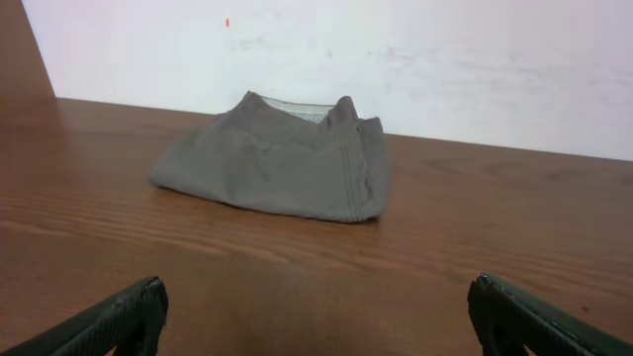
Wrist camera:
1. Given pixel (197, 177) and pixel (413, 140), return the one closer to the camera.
Pixel (197, 177).
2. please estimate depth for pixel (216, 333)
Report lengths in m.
0.248 metres.
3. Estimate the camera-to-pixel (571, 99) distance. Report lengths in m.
0.547 metres.
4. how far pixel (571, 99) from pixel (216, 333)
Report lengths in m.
0.648 metres.
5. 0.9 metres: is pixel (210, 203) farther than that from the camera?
No.
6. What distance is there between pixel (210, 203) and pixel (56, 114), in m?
0.392 metres.
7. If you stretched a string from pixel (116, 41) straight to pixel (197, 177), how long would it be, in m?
0.339 metres.
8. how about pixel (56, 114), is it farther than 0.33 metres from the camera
Yes.
